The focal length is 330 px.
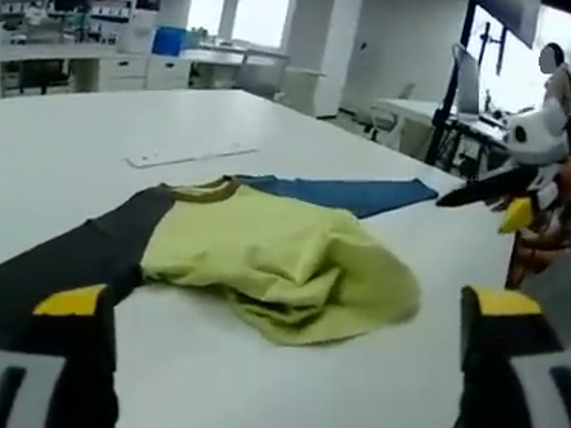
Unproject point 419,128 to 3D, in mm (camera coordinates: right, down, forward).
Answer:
(1135, -687, 2480)

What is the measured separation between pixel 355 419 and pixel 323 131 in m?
0.90

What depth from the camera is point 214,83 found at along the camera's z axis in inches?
124.05

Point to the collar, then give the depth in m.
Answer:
(209, 190), 0.495 m

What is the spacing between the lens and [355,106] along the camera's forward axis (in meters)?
5.38

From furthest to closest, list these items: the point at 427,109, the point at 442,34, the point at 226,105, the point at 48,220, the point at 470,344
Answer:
1. the point at 442,34
2. the point at 427,109
3. the point at 226,105
4. the point at 48,220
5. the point at 470,344

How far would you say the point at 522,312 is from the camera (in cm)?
8.3

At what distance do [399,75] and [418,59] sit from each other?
43.6 cm

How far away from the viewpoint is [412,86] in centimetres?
335.8

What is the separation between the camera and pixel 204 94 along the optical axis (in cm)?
117.0

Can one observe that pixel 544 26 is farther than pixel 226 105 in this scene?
Yes

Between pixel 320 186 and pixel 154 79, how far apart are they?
2222mm

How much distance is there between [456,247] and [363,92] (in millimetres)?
5312

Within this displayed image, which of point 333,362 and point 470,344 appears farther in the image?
point 333,362

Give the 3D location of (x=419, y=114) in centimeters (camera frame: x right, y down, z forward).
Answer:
(101.5, -71.5, 219.1)

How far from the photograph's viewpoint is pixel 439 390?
25.2 centimetres

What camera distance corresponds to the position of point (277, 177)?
2.016 ft

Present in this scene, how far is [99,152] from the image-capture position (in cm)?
53.8
